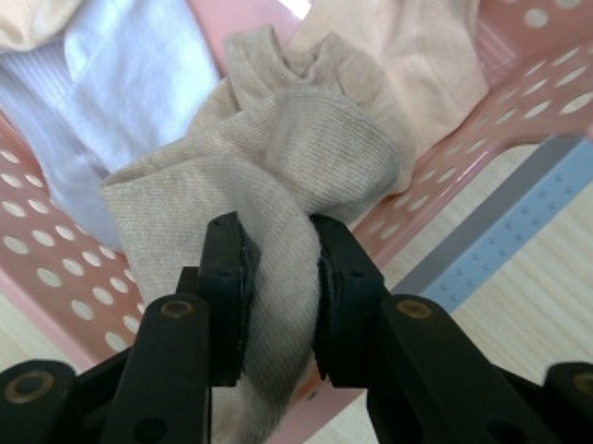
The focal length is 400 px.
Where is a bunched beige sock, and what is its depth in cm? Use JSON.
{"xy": [280, 167], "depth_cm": 11.1}
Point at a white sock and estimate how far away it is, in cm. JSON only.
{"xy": [125, 56], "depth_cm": 16.8}
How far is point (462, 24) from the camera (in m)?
0.166
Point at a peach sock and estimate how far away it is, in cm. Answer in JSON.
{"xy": [419, 56], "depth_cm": 17.5}
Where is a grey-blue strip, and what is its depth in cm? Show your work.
Pixel: (495, 222)
Edges: (482, 204), (522, 245)
Span in the image = sqrt((522 - 482)^2 + (245 - 204)^2) = 57 px
True span: about 1.5 cm
Depth = focal length * true span / span in the image = 400 * 1.5 / 57 = 10.5 cm
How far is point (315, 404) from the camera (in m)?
0.115
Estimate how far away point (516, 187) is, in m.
0.113
